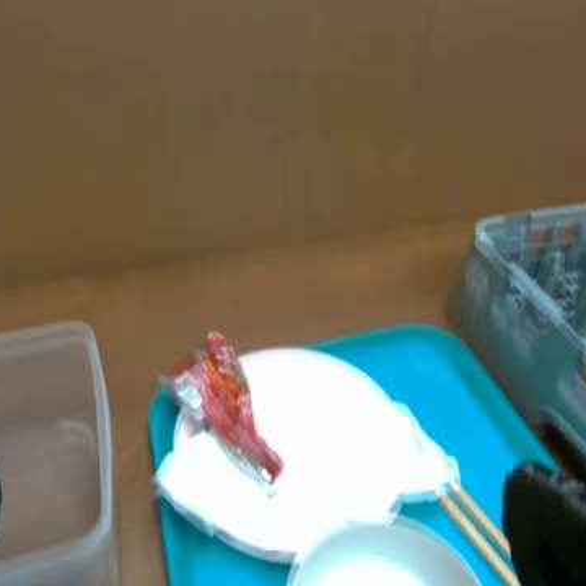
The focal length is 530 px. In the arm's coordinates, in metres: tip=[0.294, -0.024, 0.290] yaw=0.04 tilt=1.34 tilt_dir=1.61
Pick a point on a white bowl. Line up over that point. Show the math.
White bowl: at (394, 554)
Where the gripper would land: below the image
Gap right in the image ~ 0.093 m
Gap up in the image ~ 0.108 m
Image right, in the arm's axes = (cos(yaw), sin(yaw)) = (cos(0.04), sin(0.04)) = (0.999, 0.040)
Image up, in the arm's axes = (-sin(yaw), cos(yaw)) = (-0.040, 0.999)
Move = gap right * image right + gap up * image up = 0.093 * (0.999, 0.040) + 0.108 * (-0.040, 0.999) = (0.089, 0.112) m
Goal = tip + move = (0.294, -0.024) + (0.089, 0.112) = (0.383, 0.088) m
Length of the move = sqrt(0.089**2 + 0.112**2) = 0.143 m
Lined up before moving (within 0.02 m)? 0.143 >= 0.02, so no
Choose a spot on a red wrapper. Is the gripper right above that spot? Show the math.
Red wrapper: at (210, 384)
Where the gripper would land: below the image
Gap right in the image ~ -0.036 m
Gap up in the image ~ 0.238 m
Image right, in the arm's axes = (cos(yaw), sin(yaw)) = (cos(0.04), sin(0.04)) = (0.999, 0.040)
Image up, in the arm's axes = (-sin(yaw), cos(yaw)) = (-0.040, 0.999)
Move = gap right * image right + gap up * image up = -0.036 * (0.999, 0.040) + 0.238 * (-0.040, 0.999) = (-0.045, 0.236) m
Goal = tip + move = (0.294, -0.024) + (-0.045, 0.236) = (0.249, 0.212) m
Length of the move = sqrt((-0.045)**2 + 0.236**2) = 0.240 m
Lined up (within 0.02 m)? 0.240 >= 0.02, so no
